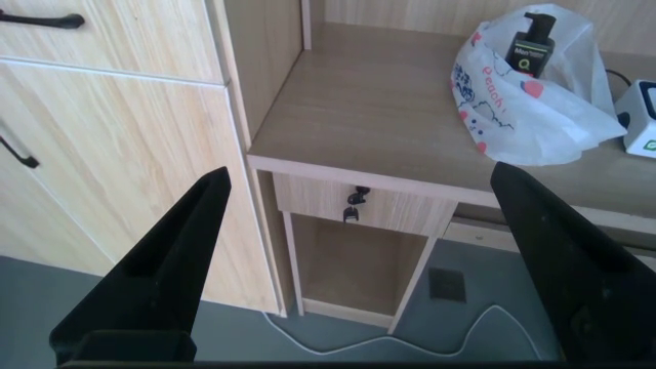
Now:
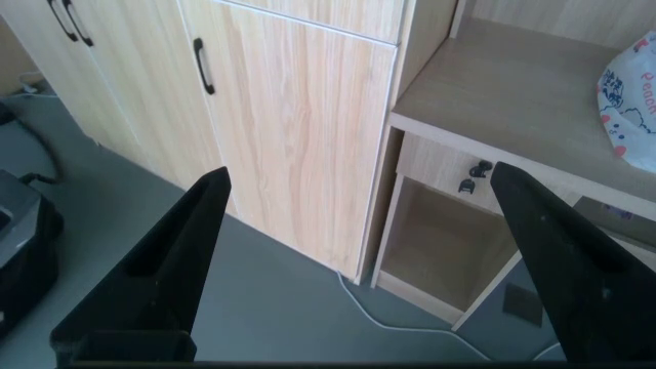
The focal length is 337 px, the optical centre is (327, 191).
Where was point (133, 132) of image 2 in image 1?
out of view
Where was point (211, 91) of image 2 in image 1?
[34, 164]
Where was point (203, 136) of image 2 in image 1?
[51, 212]
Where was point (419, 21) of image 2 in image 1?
[247, 50]
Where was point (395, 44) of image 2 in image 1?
[222, 84]
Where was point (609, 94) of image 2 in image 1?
[462, 88]
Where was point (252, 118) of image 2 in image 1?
[99, 184]
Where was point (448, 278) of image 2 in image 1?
[372, 285]
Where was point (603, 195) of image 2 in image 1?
[476, 198]
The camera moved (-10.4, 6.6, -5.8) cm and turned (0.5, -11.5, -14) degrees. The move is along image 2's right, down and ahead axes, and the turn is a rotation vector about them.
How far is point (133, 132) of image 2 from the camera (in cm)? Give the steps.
Same point in image 1: out of view, so can't triangulate
Depth by eye: about 103.7 cm
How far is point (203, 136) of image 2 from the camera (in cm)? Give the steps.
Same point in image 1: (51, 212)
Lens distortion: small
With the camera's turn undone = (51, 212) rotated by (-0.5, 11.5, 14) degrees = (151, 161)
Parallax in x = 151 - 203 = -52 px
Pixels from centre = 151 - 327 = -176 px
Depth = (focal length * move right - pixels from centre * move ahead) / parallax = (337 * (-10.4) - (-176) * (-5.8)) / (-52) = (-3504.8 - 1020.8) / (-52) = -4525.6 / (-52) = 87.0 cm
